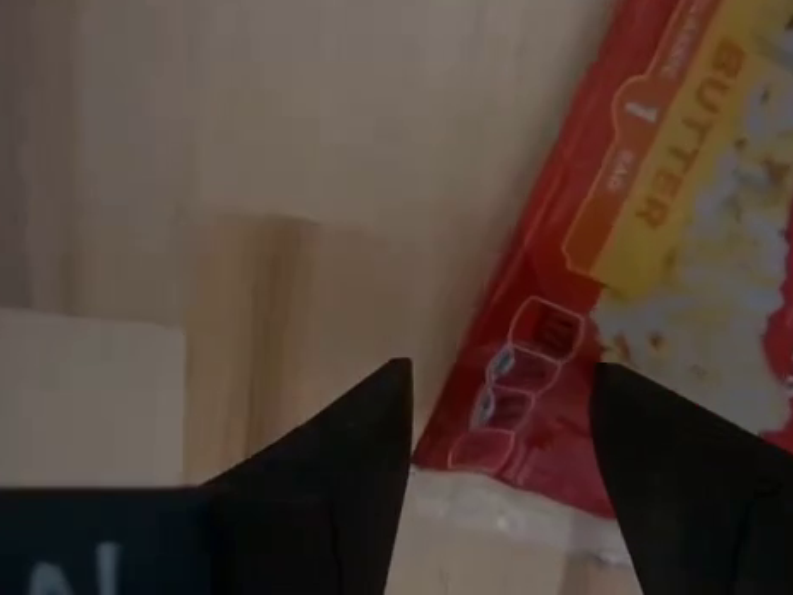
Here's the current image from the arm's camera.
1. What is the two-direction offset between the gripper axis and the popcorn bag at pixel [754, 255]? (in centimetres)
Go 5.1 centimetres to the right and 2.4 centimetres up.
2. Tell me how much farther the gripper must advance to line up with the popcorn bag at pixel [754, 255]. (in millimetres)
About 13 millimetres along the axis.
